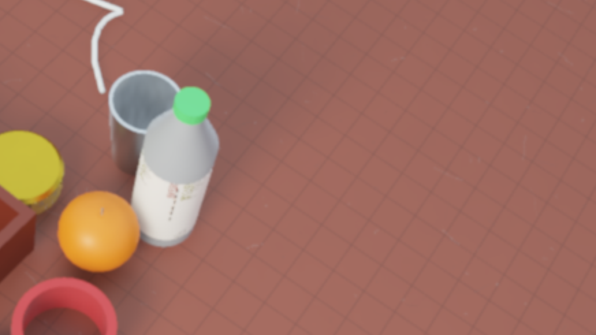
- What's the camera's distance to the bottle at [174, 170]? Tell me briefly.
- 982 millimeters from the camera.
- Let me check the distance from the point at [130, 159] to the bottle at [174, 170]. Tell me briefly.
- ~137 millimeters
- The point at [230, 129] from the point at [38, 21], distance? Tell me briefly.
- Looks like 241 millimeters.
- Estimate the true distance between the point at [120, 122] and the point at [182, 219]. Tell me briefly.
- I get 109 millimeters.
